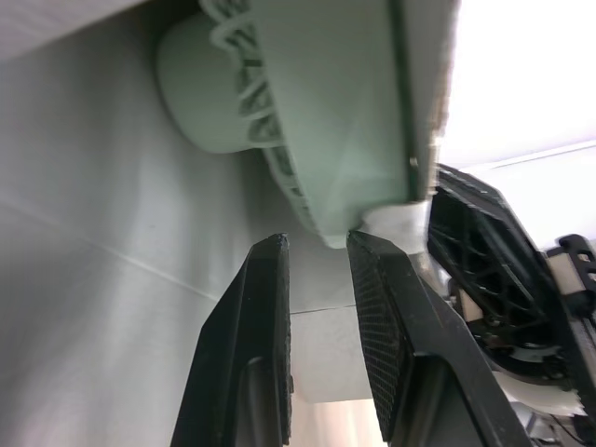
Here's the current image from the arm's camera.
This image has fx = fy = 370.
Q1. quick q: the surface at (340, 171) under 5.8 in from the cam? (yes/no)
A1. yes

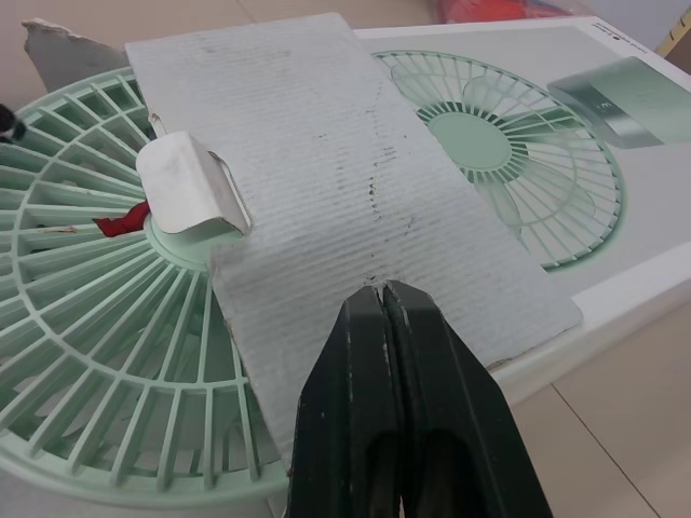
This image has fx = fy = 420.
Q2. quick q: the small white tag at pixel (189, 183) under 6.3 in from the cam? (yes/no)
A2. yes

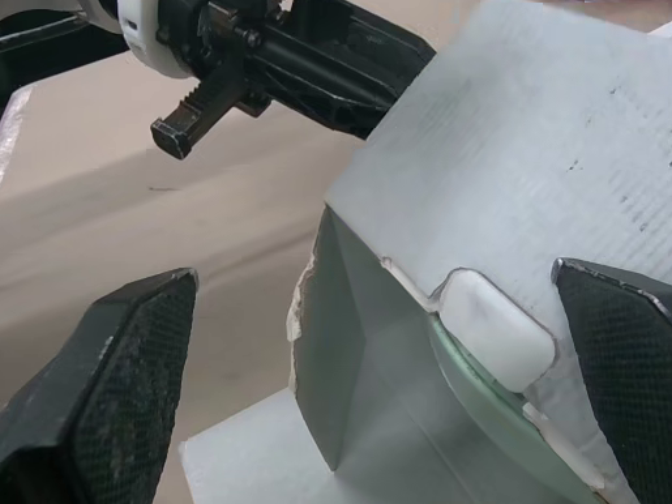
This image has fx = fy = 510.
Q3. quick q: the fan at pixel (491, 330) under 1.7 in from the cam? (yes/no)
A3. no

